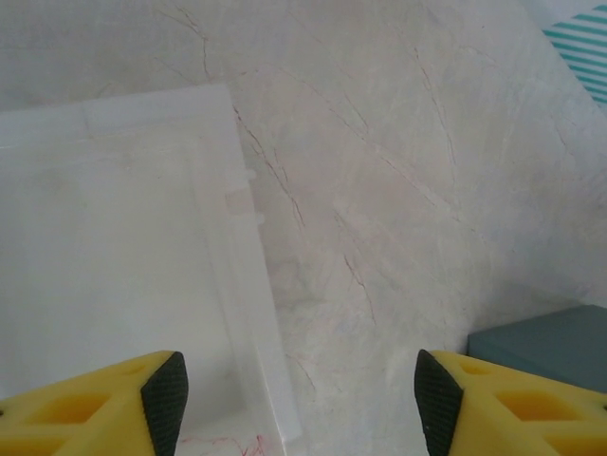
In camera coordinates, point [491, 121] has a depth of 245 millimeters.
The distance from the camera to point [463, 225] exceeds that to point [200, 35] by 71 millimeters.
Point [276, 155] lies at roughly 196 millimeters from the camera.
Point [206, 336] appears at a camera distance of 194 millimeters.
